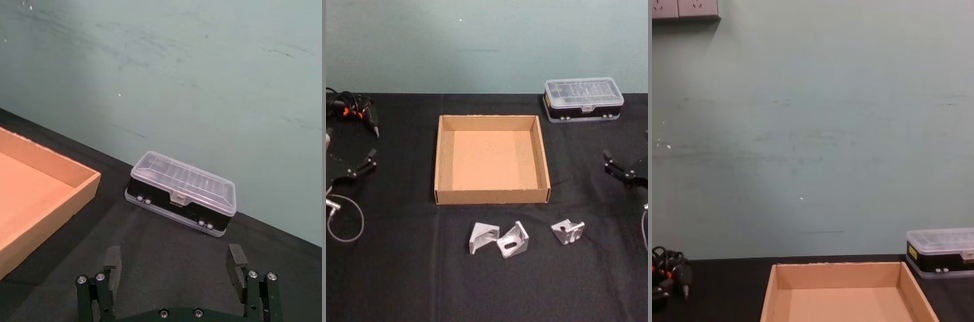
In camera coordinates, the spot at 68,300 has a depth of twenty-three centimetres.
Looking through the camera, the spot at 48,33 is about seventy-four centimetres away.
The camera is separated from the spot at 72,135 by eighty-four centimetres.
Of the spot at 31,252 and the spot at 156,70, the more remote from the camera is the spot at 156,70.
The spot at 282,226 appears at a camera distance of seventy-three centimetres.
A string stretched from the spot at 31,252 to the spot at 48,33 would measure sixty-nine centimetres.
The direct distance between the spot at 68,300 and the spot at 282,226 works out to sixty-five centimetres.
